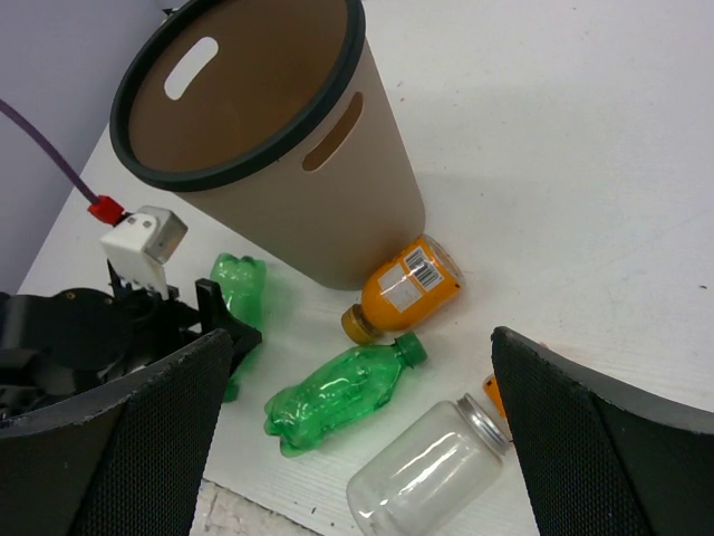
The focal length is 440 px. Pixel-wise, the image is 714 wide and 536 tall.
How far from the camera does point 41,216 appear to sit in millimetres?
753

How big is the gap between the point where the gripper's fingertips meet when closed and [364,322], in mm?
271

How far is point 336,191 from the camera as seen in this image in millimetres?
309

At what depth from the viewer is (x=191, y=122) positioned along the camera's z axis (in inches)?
14.65

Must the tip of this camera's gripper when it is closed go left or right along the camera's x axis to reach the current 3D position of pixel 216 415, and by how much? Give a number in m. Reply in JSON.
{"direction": "left", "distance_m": 0.044}

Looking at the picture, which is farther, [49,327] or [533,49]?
[533,49]

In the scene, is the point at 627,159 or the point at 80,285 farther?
the point at 80,285

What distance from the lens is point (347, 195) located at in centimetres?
32.1

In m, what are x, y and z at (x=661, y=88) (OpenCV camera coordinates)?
(0.299, -0.189, 0.439)

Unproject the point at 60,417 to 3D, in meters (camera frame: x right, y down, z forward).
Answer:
(-0.052, 0.024, 0.074)

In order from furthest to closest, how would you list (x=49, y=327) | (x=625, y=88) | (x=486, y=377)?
(x=625, y=88) > (x=486, y=377) > (x=49, y=327)

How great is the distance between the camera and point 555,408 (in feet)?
0.33

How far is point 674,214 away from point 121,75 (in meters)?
0.94

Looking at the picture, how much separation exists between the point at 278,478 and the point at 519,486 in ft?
0.74

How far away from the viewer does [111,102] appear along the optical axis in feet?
2.74

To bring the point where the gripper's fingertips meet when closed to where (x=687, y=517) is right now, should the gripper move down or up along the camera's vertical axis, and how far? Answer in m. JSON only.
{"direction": "down", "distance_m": 0.018}

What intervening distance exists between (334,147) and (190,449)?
21.1cm

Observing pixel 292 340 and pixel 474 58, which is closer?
pixel 292 340

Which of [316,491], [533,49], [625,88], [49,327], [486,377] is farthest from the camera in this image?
[533,49]

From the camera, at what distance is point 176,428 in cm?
10.4

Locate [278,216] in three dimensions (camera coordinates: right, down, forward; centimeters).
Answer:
(-6.1, -4.1, 30.4)

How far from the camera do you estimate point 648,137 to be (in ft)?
1.39

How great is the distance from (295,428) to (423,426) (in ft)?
0.40

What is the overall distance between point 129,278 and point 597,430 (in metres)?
0.38

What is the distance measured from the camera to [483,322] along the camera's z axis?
0.42 m

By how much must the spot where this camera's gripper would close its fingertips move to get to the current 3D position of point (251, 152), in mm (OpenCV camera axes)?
(-63, -87, 99)

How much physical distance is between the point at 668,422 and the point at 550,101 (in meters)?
0.49
